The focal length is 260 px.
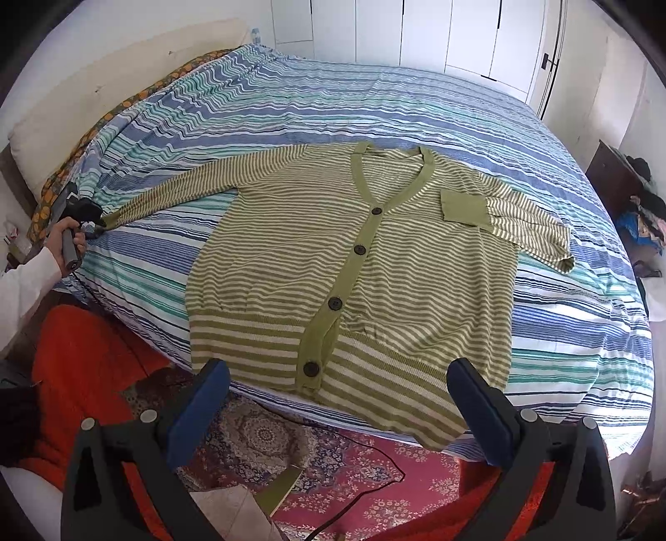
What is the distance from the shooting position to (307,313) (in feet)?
0.896

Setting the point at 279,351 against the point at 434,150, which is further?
the point at 434,150

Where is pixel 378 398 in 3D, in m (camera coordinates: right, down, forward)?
(0.039, 0.106, 0.226)

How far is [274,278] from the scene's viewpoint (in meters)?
0.301

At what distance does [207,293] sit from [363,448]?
0.566m

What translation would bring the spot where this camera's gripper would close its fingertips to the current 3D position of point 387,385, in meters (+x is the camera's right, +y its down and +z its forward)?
(0.047, 0.057, 0.100)

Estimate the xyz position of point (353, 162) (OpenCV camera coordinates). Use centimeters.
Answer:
(3.1, -23.4, 44.7)

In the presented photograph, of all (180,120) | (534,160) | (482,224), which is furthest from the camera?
(180,120)

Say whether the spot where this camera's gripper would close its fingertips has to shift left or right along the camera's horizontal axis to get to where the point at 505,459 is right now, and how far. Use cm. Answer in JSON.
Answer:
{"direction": "right", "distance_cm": 5.4}

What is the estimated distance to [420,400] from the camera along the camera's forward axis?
21.9 centimetres

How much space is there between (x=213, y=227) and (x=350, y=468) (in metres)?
0.649

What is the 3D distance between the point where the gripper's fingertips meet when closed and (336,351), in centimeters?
12.1

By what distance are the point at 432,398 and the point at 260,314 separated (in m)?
0.202

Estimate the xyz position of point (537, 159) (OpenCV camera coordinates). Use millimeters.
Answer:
(580, -368, 505)

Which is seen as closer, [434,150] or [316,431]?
[434,150]

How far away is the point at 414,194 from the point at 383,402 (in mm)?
325

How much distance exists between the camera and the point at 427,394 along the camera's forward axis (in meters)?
0.220

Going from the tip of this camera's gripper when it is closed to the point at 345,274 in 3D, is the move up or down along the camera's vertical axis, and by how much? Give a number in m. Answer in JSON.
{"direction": "up", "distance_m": 0.051}

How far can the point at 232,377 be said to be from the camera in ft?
0.845

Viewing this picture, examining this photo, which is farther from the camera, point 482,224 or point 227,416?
point 227,416

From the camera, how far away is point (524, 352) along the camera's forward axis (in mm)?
234

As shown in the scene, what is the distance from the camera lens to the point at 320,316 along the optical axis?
26.9cm

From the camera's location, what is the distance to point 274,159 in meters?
0.482

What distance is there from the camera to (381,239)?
33.5cm

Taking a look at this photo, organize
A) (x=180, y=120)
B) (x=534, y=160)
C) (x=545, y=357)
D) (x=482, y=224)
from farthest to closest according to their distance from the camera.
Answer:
(x=180, y=120), (x=534, y=160), (x=482, y=224), (x=545, y=357)

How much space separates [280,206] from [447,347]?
0.314m

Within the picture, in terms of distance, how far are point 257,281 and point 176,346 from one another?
0.146 m
